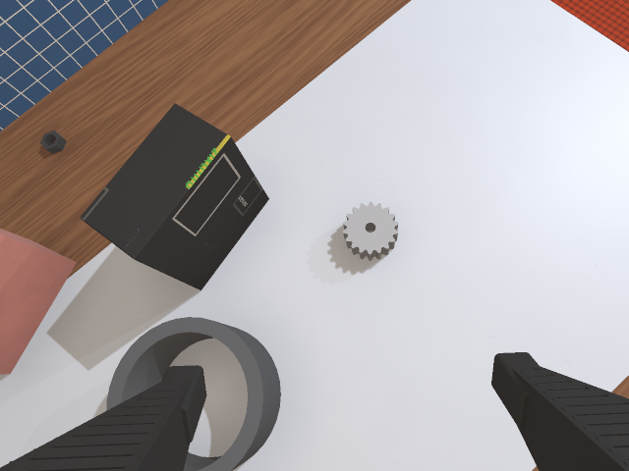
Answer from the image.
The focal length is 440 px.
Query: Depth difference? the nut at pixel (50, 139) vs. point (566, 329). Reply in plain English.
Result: by 0.096m
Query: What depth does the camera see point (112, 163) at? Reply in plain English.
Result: I'd say 0.363m.
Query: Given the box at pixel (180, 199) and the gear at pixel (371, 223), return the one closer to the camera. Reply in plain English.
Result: The box, I think.
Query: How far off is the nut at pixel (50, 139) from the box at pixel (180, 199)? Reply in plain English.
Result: Close to 0.216m.
